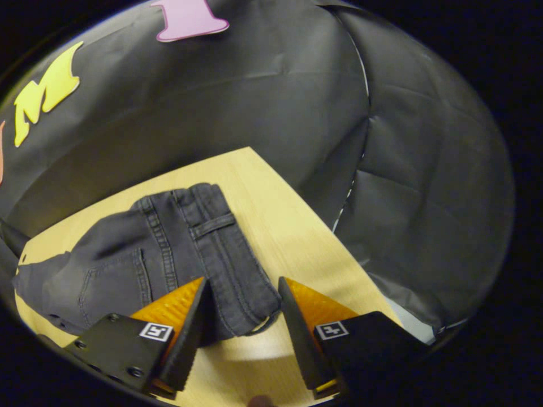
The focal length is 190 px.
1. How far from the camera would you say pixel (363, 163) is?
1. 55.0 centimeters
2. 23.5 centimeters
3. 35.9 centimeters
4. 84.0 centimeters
1
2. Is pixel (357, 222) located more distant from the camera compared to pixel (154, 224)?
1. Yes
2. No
1
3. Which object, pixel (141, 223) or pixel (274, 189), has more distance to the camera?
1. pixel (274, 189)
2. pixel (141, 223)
1
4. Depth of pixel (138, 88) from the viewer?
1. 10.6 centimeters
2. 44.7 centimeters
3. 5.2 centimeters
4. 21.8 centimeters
4
